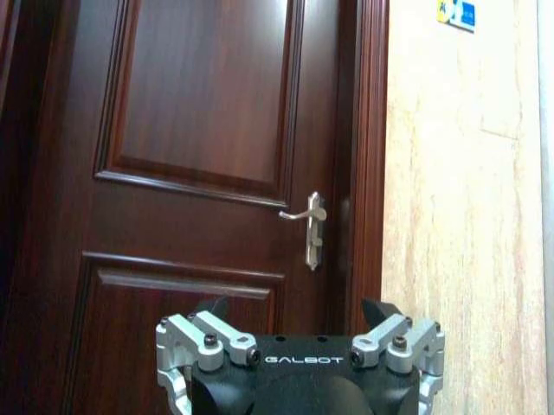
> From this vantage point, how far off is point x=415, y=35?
approximately 73.1 cm
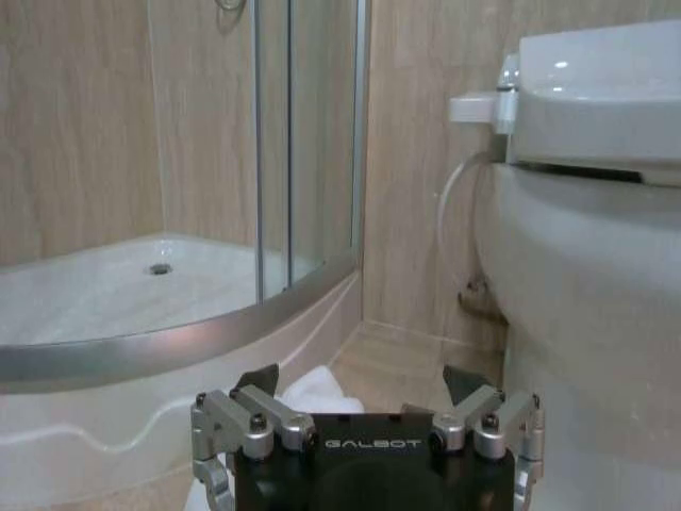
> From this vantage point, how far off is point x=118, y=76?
approximately 121.4 cm
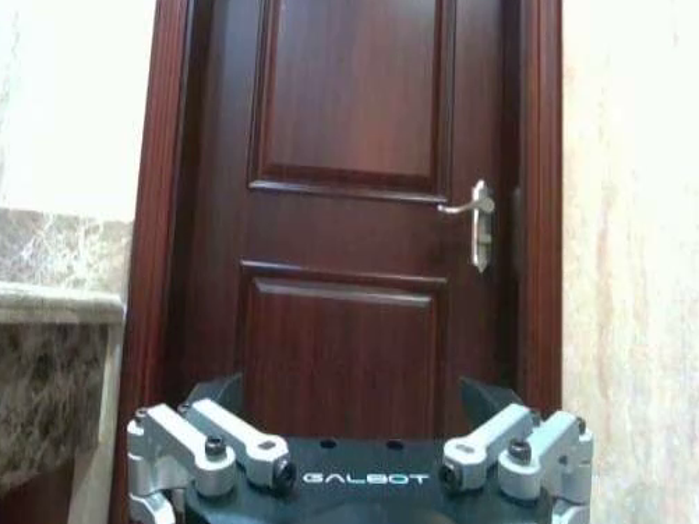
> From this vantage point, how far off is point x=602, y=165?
approximately 91.1 cm
